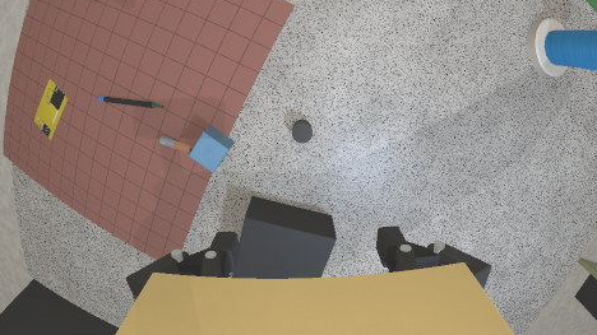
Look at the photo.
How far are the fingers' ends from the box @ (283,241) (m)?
My estimate: 0.222 m.
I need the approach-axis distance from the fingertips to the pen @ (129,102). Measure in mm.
233 mm or so.
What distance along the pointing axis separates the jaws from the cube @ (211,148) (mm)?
Roughly 205 mm.
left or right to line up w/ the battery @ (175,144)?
Confirmed: left.
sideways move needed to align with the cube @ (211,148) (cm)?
My estimate is 10.7 cm to the left.
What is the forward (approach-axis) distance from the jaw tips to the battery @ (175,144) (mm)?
Roughly 231 mm.
